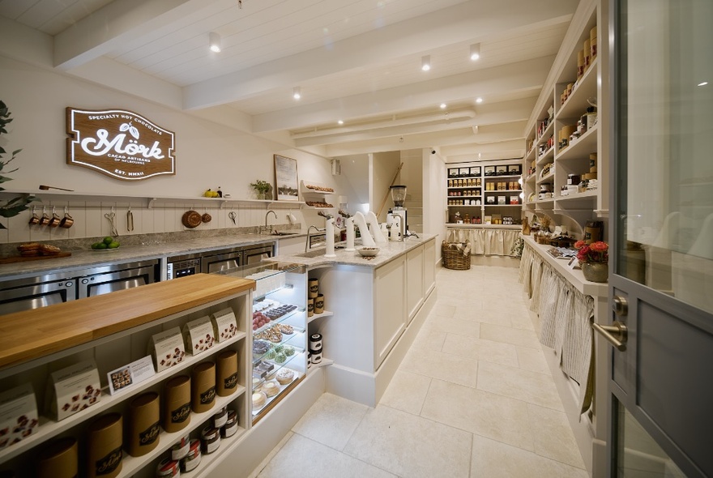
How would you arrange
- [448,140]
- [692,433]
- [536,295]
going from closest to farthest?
[692,433] < [536,295] < [448,140]

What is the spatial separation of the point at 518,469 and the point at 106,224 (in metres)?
4.24

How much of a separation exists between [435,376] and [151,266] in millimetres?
2927

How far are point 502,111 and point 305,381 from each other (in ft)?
14.7

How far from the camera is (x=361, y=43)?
2.44 metres

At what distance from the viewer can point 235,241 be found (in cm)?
369

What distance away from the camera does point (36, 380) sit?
34.3 inches

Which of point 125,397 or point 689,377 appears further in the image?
point 125,397

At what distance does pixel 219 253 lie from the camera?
3.47 metres

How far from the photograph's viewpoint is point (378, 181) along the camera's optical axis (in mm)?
6855

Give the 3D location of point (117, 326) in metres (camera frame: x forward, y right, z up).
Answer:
(0.86, -0.76, -0.28)

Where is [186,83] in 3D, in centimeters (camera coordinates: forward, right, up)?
(346, -218, 200)

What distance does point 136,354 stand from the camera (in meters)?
1.12

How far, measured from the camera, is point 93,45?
2.23 metres

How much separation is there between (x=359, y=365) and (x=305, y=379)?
0.41 metres

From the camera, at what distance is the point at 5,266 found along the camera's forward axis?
208 cm

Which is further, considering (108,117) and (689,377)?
(108,117)

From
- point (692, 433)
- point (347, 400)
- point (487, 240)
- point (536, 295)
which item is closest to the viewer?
point (692, 433)

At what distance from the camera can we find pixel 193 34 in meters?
2.47

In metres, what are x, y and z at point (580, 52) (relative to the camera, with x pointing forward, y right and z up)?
(1.98, 1.64, 1.37)

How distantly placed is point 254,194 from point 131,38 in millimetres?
2814

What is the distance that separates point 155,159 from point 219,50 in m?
1.75

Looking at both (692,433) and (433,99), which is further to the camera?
(433,99)
